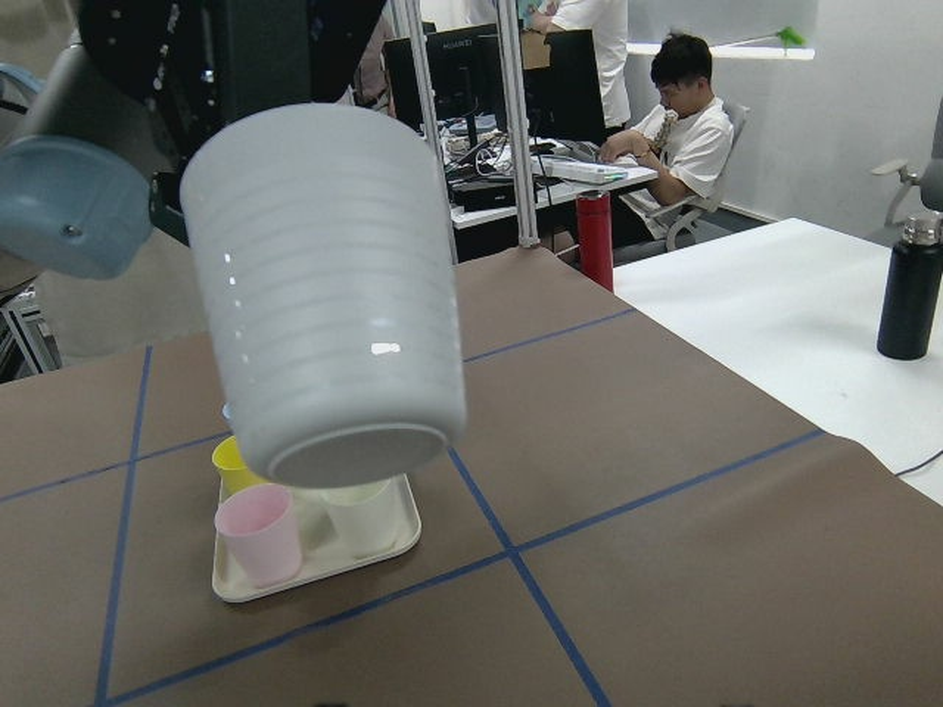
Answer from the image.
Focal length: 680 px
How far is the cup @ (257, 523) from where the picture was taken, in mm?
Around 711 mm.
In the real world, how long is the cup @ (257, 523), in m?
around 0.099 m
